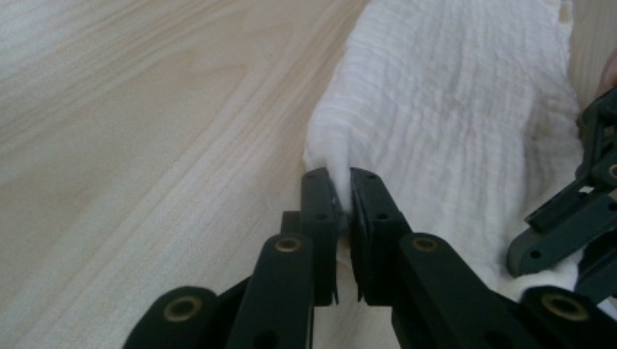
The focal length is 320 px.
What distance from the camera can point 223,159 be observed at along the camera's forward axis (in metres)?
0.122

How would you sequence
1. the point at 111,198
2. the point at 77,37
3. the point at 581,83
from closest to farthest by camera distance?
the point at 111,198 → the point at 77,37 → the point at 581,83

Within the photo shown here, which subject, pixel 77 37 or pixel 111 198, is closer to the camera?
pixel 111 198

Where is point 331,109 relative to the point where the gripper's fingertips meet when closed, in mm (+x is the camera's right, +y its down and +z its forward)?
(-1, -32, 4)

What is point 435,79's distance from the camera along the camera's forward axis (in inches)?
6.85

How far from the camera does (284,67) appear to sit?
0.151 metres

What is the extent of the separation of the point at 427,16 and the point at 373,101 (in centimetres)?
9.6

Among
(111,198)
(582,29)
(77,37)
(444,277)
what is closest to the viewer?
(444,277)

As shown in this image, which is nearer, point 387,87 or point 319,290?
point 319,290

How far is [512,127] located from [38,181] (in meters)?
0.220

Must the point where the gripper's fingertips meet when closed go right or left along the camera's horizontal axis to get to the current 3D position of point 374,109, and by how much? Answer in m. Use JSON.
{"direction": "right", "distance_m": 0.018}

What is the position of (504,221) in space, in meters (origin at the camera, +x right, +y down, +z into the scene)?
(0.084, 0.020, 0.136)

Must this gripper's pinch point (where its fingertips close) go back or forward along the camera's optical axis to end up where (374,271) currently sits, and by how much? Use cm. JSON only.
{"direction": "back", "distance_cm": 3.8}

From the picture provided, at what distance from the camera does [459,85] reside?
0.592 feet

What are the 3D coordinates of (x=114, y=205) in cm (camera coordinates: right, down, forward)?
(-6.4, 1.0, 10.3)

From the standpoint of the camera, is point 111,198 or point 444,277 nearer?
point 444,277

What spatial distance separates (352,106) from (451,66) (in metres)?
0.096

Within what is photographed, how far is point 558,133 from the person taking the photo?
0.188 metres

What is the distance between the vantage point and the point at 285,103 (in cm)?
14.2

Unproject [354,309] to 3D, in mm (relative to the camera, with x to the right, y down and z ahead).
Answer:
(16, 48, 112)

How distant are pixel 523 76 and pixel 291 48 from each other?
0.510 ft

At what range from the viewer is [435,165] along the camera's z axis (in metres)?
0.141

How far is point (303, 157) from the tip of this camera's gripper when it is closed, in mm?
25

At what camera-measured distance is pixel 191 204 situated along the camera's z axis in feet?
0.363

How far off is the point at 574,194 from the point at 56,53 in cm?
19.8

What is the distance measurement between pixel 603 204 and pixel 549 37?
0.197 metres

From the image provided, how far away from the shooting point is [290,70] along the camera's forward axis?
0.151 m
